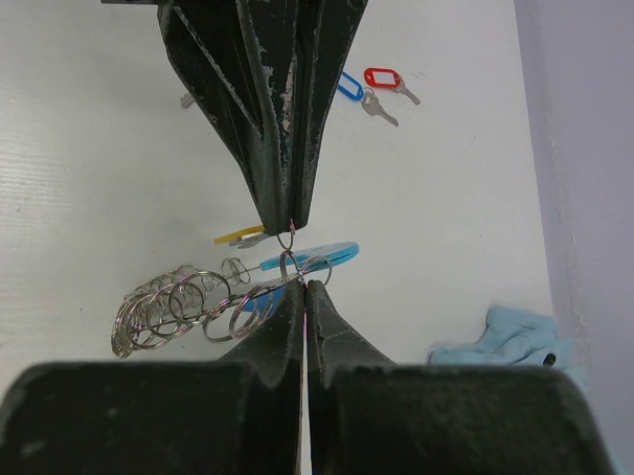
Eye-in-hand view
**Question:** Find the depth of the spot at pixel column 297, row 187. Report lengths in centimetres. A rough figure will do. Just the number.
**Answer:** 14

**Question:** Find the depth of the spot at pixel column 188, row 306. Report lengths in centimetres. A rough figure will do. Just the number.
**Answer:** 29

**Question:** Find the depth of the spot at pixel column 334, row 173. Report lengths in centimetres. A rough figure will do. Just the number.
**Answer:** 39

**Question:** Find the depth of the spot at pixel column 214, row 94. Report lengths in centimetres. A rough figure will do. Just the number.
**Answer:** 15

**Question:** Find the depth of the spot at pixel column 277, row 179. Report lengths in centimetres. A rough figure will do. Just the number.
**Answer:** 13

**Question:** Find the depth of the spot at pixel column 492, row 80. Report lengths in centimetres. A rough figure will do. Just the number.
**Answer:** 58

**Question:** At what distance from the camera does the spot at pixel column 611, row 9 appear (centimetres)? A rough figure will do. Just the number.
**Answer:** 56

